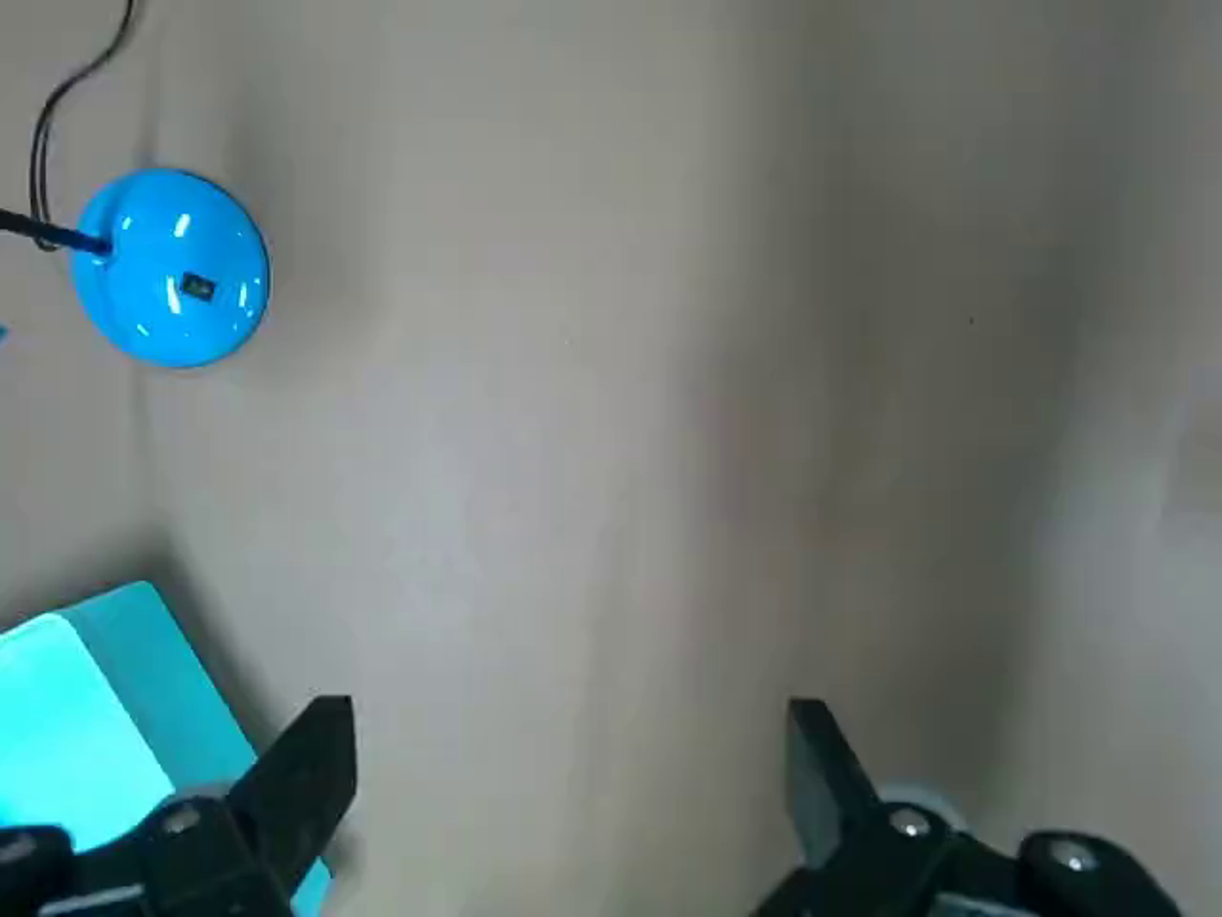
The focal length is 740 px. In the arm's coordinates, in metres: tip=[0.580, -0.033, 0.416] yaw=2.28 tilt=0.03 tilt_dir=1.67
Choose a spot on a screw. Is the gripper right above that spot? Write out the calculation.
Screw: pixel (1066, 851)
Where the gripper would land: (598, 456)
Gap right in the picture ~ 0.063 m
Gap up in the picture ~ 0.013 m, ignoring height (the point only appears below the landing spot because of the viewpoint)
Picture right, in the arm's axes = (cos(yaw), sin(yaw)) = (cos(2.28), sin(2.28)) = (-0.651, 0.759)
Picture up, in the arm's axes = (-sin(yaw), cos(yaw)) = (-0.759, -0.651)
Move = gap right * picture right + gap up * picture up = 0.063 * (-0.651, 0.759) + 0.013 * (-0.759, -0.651) = (-0.051, 0.039) m
Target = tip + move = (0.580, -0.033) + (-0.051, 0.039) = (0.529, 0.006) m
Length of the move = sqrt((-0.051)**2 + 0.039**2) = 0.064 m
Lined up (within 0.02 m)? 0.064 >= 0.02, so no
